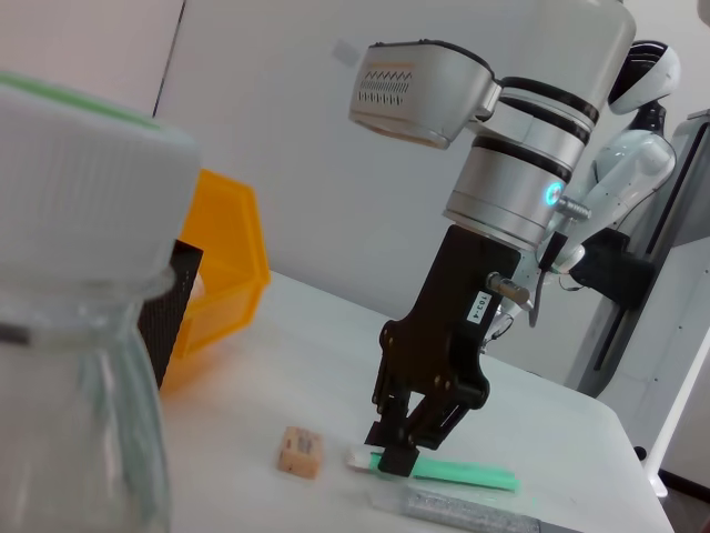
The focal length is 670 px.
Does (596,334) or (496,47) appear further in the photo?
(596,334)

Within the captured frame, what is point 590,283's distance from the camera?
6.181 feet

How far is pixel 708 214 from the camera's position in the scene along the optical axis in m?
1.783

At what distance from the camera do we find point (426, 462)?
41.3 centimetres

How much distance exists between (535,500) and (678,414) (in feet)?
5.507

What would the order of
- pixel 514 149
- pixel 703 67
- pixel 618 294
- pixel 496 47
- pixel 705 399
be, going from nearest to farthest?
pixel 514 149 < pixel 496 47 < pixel 618 294 < pixel 703 67 < pixel 705 399

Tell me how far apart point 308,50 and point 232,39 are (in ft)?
0.295

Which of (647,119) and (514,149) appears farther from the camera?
(647,119)

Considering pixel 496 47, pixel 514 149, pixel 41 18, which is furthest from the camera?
pixel 496 47

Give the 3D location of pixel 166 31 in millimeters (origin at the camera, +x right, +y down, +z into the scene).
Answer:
(-203, -268, 767)

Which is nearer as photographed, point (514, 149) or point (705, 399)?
point (514, 149)

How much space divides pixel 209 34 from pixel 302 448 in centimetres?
56.4

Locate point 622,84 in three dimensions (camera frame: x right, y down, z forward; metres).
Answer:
(0.763, -0.511, 1.892)

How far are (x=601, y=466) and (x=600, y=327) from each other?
1.536m

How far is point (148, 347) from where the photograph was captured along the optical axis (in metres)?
0.307

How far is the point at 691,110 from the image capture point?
222.0 centimetres

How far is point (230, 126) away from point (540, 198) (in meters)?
0.517

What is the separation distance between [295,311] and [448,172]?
0.823 ft

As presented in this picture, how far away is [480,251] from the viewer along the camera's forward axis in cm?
37.1

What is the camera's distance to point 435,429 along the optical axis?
0.386 metres

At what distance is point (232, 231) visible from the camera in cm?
49.5

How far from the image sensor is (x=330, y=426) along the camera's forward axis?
1.460 ft

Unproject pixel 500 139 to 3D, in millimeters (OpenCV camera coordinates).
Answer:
(81, -69, 361)
